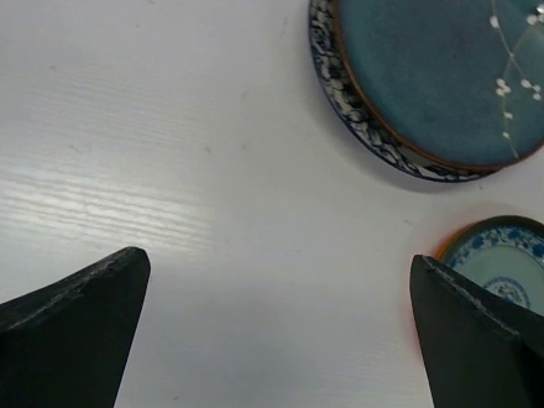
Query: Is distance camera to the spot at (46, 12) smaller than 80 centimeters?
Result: yes
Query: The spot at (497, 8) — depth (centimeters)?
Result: 39 centimeters
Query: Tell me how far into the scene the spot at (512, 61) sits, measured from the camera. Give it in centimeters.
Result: 38 centimeters
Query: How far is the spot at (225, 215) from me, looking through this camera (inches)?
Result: 14 inches
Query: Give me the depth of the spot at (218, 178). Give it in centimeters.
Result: 35 centimeters
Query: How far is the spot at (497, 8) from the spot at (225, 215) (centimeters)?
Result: 28 centimeters
